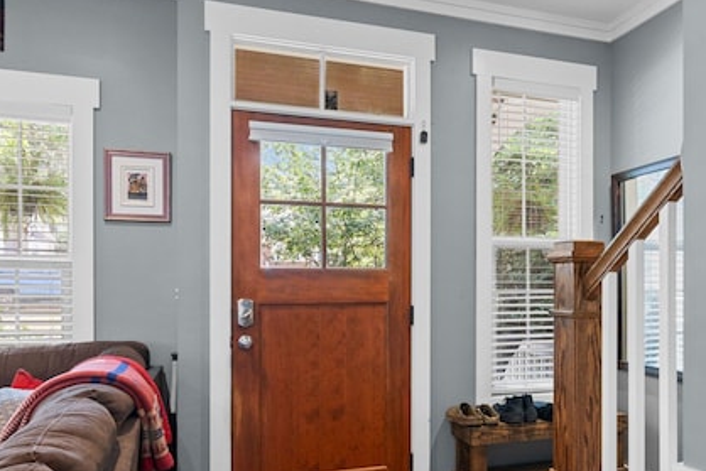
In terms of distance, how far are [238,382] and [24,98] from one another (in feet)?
5.60

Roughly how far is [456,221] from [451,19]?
1.12 m

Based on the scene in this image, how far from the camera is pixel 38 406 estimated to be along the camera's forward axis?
6.45ft

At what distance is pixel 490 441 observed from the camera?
286 centimetres

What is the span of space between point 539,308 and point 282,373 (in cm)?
151

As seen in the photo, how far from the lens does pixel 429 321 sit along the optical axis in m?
3.13

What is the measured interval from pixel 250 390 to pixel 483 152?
1761mm

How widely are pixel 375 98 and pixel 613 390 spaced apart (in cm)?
204

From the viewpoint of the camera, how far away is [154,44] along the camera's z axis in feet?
10.7

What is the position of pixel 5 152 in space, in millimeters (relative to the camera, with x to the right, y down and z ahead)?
(-1650, -390, 3112)

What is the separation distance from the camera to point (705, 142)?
134cm

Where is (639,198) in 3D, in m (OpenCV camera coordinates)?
(1.63, -0.22, 3.22)

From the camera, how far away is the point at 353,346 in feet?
10.0

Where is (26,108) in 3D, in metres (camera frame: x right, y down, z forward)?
(-1.56, -0.60, 3.13)

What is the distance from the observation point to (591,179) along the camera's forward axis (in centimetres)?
341

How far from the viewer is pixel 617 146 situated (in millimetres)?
3417

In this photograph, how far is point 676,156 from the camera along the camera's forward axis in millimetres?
2867

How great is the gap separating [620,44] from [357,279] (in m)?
2.12
